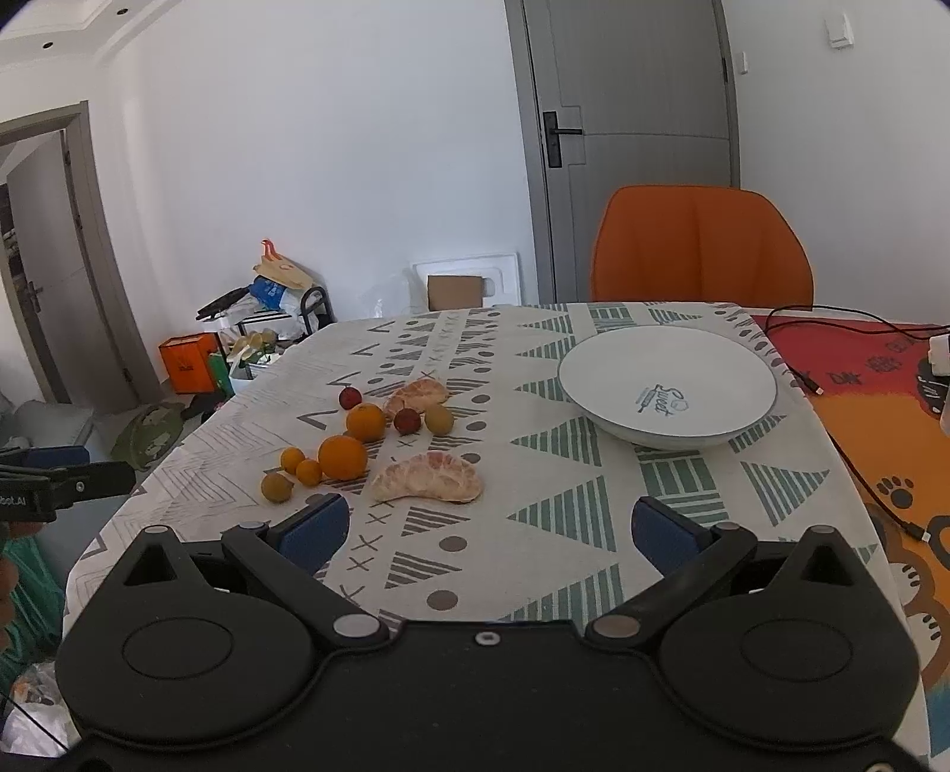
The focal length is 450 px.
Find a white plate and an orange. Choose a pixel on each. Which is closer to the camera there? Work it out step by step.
White plate: pixel (661, 387), depth ~ 41.9 cm
Orange: pixel (341, 454), depth ~ 34.9 cm
Comparison: 34.9 < 41.9
Closer: orange
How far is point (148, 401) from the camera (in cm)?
228.8
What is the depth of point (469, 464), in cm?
33.9
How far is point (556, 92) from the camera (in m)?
1.416
